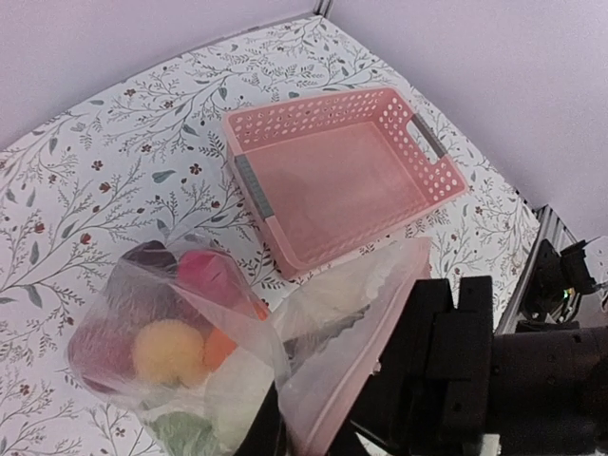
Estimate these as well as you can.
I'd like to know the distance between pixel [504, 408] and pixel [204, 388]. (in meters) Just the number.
0.280
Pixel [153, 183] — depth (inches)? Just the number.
15.4
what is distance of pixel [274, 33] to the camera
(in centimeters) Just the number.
59.4
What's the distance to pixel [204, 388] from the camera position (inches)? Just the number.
11.4
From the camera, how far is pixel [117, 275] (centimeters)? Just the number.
33.2
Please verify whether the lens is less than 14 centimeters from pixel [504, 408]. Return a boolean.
true
